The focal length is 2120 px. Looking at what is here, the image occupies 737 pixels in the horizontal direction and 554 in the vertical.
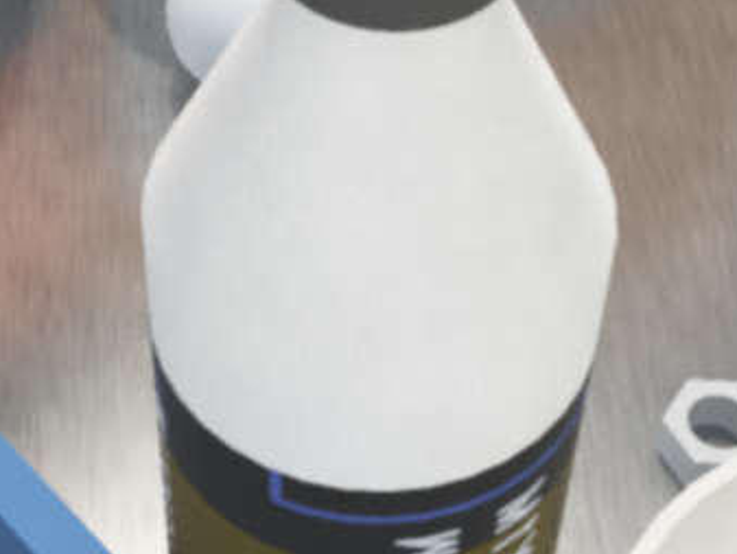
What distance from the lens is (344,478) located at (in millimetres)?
276

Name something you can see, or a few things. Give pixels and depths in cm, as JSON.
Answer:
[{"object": "bottle", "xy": [377, 285], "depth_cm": 25.4}, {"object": "nut", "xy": [711, 410], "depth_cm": 42.8}]

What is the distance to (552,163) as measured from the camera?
0.855 ft

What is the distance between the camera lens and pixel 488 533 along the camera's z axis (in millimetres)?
294

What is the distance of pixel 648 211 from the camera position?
0.465m

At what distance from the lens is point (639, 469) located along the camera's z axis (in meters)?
0.424

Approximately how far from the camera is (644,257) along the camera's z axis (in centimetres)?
45.7

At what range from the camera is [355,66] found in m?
0.242
